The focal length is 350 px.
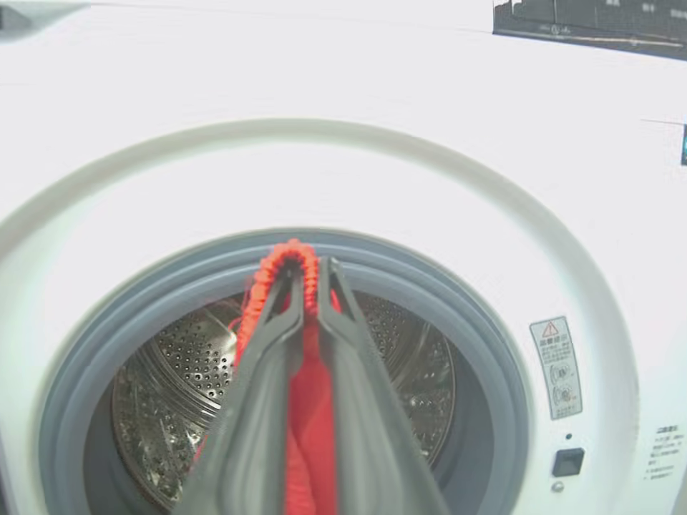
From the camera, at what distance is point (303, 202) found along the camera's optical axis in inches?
7.96

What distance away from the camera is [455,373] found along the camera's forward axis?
305 millimetres

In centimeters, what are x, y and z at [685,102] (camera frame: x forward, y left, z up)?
(21.8, -21.0, 9.5)

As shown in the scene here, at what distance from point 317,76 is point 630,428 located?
0.32m

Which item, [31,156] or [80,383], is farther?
[80,383]

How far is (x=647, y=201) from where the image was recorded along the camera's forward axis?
0.734ft

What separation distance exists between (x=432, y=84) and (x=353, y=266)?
4.31 inches

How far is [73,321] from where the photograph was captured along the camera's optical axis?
0.636 feet

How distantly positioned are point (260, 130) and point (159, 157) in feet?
0.18

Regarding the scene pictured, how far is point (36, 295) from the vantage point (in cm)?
18.7

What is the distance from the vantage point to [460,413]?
1.042 ft

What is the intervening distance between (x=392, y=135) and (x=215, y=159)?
0.10 m

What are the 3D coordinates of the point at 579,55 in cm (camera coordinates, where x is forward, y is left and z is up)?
(20.1, -13.4, 11.5)

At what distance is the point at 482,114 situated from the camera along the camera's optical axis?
0.644 feet

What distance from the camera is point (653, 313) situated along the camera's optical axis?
0.24 metres

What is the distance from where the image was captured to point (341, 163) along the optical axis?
0.655ft

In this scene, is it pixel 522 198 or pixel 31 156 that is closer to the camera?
pixel 31 156

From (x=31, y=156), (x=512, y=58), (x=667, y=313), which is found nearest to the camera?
(x=31, y=156)

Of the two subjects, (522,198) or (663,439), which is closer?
(522,198)

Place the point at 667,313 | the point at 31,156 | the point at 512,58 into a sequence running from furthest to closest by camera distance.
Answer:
the point at 667,313
the point at 512,58
the point at 31,156

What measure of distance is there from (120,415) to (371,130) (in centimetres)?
31.8

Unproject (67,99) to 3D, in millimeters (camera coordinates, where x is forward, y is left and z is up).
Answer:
(158, 135, 78)

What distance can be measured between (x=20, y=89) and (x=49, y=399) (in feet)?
0.58
